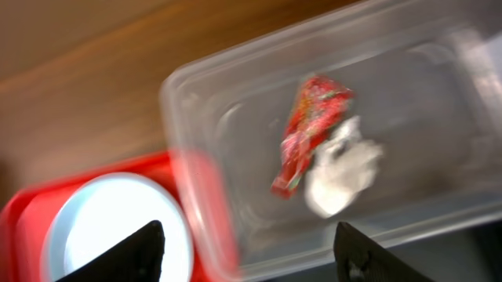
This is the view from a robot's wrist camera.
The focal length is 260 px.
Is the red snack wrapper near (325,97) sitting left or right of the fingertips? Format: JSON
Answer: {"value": "right"}
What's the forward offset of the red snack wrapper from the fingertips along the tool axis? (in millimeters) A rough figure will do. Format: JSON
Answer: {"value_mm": 209}
